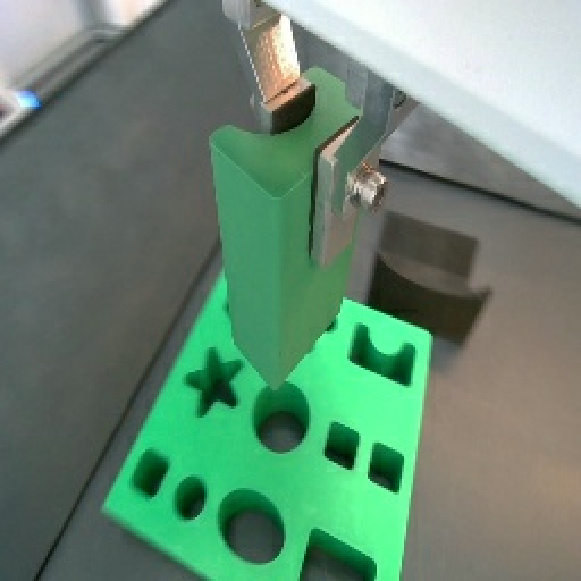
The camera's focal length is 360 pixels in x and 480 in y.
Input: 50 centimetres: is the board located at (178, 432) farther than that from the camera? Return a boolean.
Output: False
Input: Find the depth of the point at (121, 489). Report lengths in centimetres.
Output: 29.1 centimetres.
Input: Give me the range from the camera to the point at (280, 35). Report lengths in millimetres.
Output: 125 millimetres.
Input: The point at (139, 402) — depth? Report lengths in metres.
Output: 0.380 metres.
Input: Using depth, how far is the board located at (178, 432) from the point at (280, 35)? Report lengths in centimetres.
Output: 26.4 centimetres.
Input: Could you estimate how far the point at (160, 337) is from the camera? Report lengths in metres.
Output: 0.412 metres.
